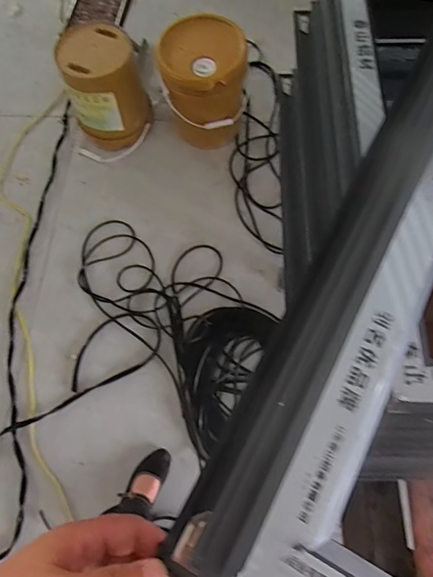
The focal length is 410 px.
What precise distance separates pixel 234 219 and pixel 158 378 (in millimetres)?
642

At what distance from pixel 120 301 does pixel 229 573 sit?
1301 mm

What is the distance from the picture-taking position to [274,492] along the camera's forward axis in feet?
0.66

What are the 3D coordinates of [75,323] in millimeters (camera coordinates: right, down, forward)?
(-487, 121, 1410)

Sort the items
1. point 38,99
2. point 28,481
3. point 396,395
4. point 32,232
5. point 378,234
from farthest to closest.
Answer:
point 38,99
point 32,232
point 28,481
point 396,395
point 378,234

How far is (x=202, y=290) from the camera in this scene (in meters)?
1.44

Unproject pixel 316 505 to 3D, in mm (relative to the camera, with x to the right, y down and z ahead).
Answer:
(48, 105, 197)

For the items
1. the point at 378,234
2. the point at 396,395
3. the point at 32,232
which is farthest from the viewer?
the point at 32,232

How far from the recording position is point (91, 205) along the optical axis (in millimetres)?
1565

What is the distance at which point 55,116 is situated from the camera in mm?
1682

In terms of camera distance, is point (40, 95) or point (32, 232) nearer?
point (32, 232)

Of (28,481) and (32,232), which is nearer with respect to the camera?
(28,481)

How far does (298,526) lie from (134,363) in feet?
4.01

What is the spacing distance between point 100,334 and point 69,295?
187 mm

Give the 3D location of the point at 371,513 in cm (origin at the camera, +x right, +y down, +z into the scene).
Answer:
(20.9, 30.5, 55.1)

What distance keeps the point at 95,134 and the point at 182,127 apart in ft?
1.17

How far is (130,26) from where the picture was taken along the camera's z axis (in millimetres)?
1976

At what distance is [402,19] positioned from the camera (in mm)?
425

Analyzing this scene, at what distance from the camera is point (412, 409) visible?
0.936 ft

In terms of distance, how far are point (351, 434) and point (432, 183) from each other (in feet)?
0.54

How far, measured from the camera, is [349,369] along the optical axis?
0.22 metres

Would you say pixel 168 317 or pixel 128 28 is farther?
pixel 128 28

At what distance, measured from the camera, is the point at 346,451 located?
205 millimetres
